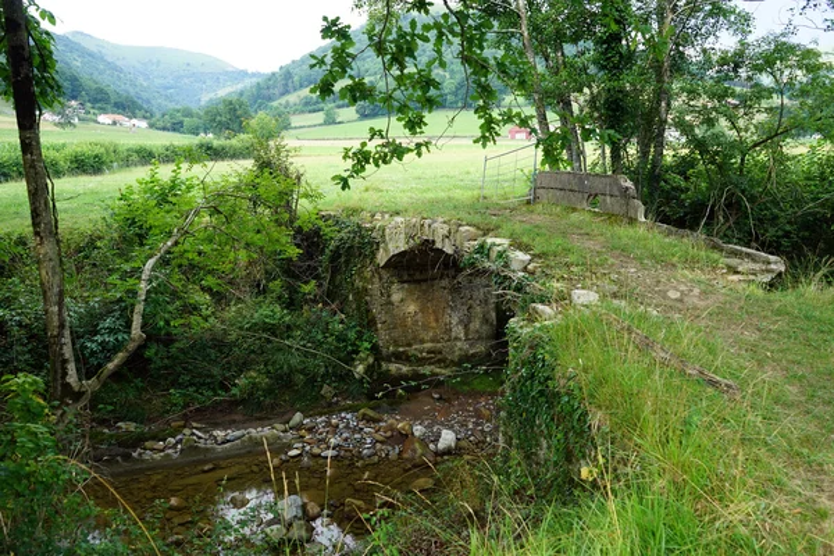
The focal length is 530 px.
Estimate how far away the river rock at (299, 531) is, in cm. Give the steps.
Opposite edges: (287, 532), (312, 532)
Actual size ~ 28.1 cm
Size in the image = 312 - 287 = 25 px
Distance = focal length * actual size / size in the image = 530 * 28.1 / 25 = 595.7 cm
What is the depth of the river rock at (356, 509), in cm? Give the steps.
Opposite edges: (344, 508), (372, 508)
Actual size ~ 33.0 cm
Size in the image = 372 - 344 = 28 px
Distance = focal length * actual size / size in the image = 530 * 33.0 / 28 = 624.6 cm
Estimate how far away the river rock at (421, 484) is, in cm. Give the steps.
Opposite edges: (409, 487), (434, 482)
Actual size ~ 33.1 cm
Size in the image = sqrt((434 - 409)**2 + (487 - 482)**2) = 25 px
Distance = focal length * actual size / size in the image = 530 * 33.1 / 25 = 701.7 cm
